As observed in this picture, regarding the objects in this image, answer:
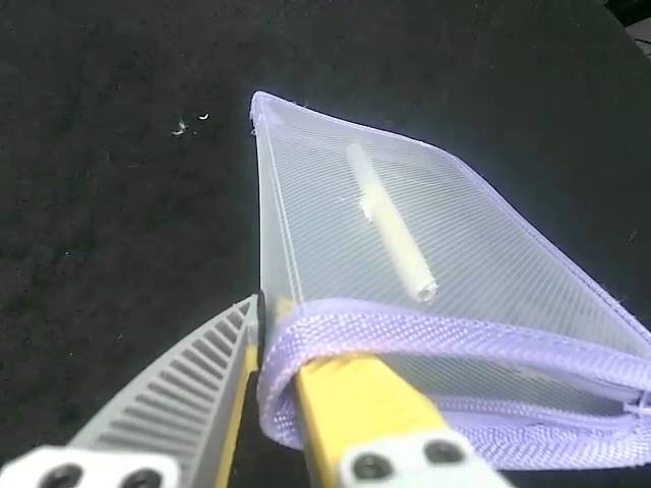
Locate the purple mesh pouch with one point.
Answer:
(426,255)

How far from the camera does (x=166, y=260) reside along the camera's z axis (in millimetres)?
272

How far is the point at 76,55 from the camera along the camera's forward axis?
0.268 m

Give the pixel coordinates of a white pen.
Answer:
(391, 224)

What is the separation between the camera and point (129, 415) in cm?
8.7

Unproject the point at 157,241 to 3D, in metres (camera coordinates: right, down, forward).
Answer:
(-0.092, 0.002, 0.271)

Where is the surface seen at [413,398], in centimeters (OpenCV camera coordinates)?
(2.0, 3.2, 9.2)

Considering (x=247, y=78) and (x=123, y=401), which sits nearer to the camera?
(x=123, y=401)

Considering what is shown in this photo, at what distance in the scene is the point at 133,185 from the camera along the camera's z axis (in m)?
0.270

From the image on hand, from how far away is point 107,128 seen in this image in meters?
0.269

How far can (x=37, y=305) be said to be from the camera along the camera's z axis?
25.9 cm

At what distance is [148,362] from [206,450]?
0.202 metres

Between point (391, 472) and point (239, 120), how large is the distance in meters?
0.243

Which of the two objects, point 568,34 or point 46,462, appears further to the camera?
point 568,34

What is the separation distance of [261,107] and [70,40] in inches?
4.57

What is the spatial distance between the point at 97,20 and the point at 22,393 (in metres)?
0.216

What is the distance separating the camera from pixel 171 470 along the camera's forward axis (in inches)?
2.88

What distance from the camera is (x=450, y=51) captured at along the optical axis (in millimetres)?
312
